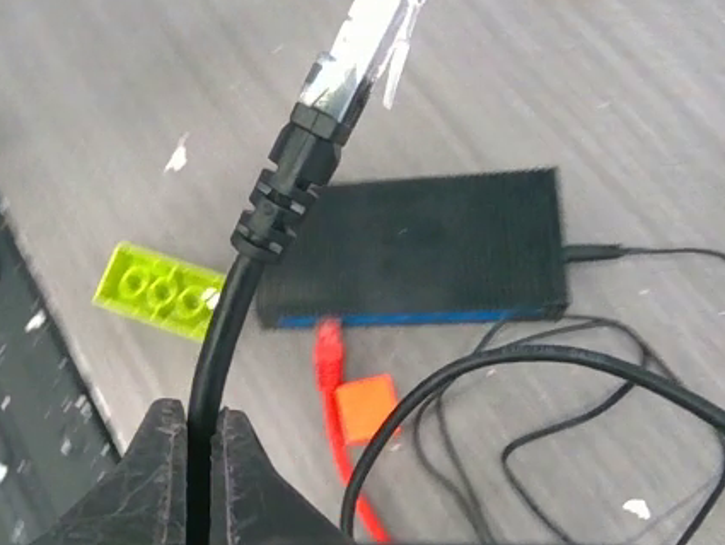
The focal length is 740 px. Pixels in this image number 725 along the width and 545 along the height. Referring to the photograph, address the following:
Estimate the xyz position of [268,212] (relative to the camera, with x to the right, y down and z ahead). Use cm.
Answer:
(-1.5, -0.9, 11.3)

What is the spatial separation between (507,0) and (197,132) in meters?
0.177

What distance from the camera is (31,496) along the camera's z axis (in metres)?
0.342

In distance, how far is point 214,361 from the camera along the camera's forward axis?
0.396 feet

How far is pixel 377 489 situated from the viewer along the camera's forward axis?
0.342 m

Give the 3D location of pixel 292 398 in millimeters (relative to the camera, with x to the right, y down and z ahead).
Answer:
(-34, 61, 356)

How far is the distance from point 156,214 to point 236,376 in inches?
3.97

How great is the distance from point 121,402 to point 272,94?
0.604 feet

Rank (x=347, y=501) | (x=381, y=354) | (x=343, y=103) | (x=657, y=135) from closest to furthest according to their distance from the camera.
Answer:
(x=343, y=103) < (x=347, y=501) < (x=381, y=354) < (x=657, y=135)

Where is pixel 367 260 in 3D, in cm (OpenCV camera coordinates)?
(0.1, -0.5, 35.0)

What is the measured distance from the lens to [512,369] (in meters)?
0.358

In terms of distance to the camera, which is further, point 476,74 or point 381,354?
point 476,74

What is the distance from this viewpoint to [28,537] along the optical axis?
1.097ft

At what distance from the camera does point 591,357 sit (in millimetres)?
355

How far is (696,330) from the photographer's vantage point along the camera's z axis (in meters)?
0.361

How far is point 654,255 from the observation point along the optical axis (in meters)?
0.373

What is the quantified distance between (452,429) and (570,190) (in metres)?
0.129

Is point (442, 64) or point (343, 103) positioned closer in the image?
point (343, 103)

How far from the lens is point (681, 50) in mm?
406

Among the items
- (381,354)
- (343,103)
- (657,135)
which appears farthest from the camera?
(657,135)

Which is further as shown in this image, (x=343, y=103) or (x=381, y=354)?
(x=381, y=354)

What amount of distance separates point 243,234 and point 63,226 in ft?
1.024

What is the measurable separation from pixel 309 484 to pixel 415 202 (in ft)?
0.462
